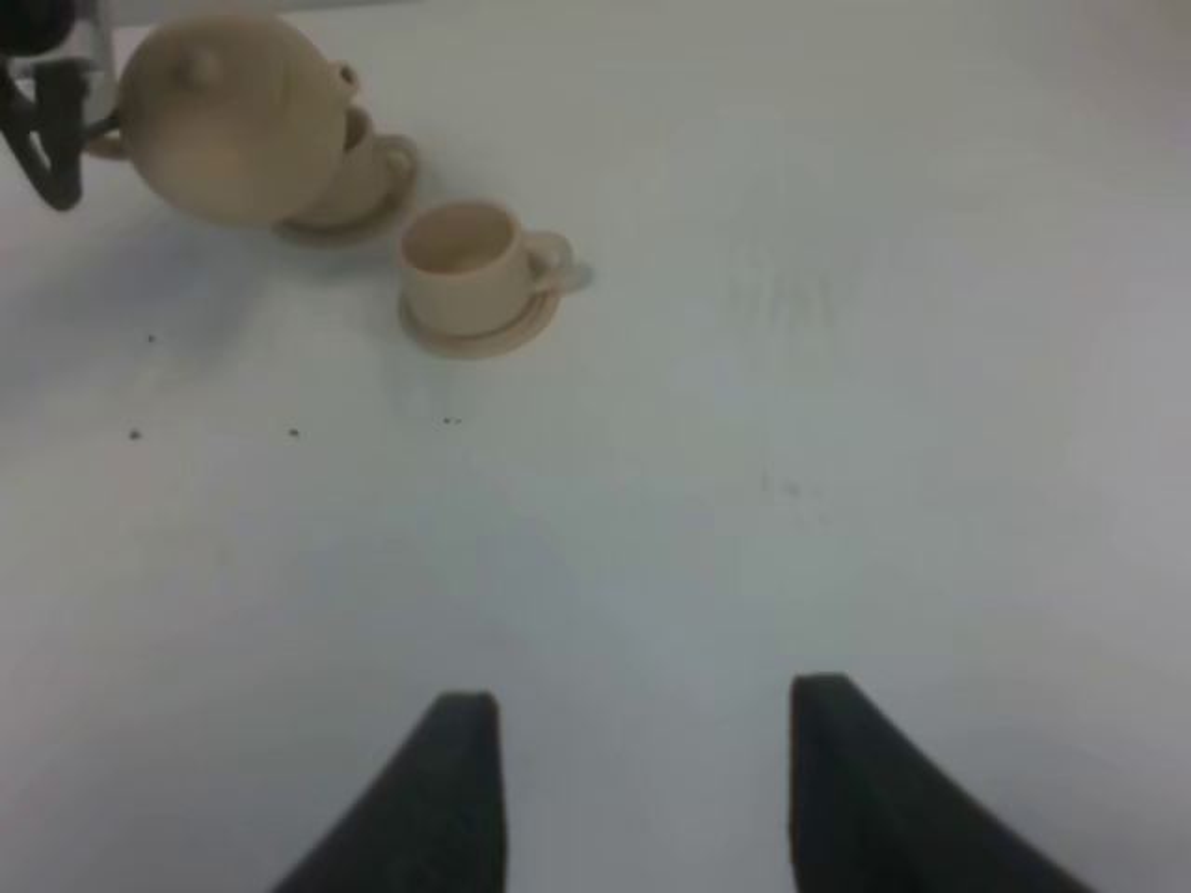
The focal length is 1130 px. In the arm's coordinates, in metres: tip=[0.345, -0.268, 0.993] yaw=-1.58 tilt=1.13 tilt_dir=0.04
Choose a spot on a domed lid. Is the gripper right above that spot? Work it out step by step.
Domed lid: pixel (233, 103)
Where the gripper would land: below the image
Error right in the image: about -0.147 m
Error up in the image: about 0.341 m
Image right, in the arm's axes = (cos(yaw), sin(yaw)) = (cos(-1.58), sin(-1.58)) = (-0.009, -1.000)
Image up, in the arm's axes = (-sin(yaw), cos(yaw)) = (1.000, -0.009)
Move = error right * image right + error up * image up = -0.147 * (-0.009, -1.000) + 0.341 * (1.000, -0.009) = (0.342, 0.144) m
Target = tip + move = (0.345, -0.268) + (0.342, 0.144) = (0.687, -0.124) m
Distance to move = sqrt(0.342^2 + 0.144^2) = 0.371 m
Lined up (within 0.02 m)? 0.371 >= 0.02, so no
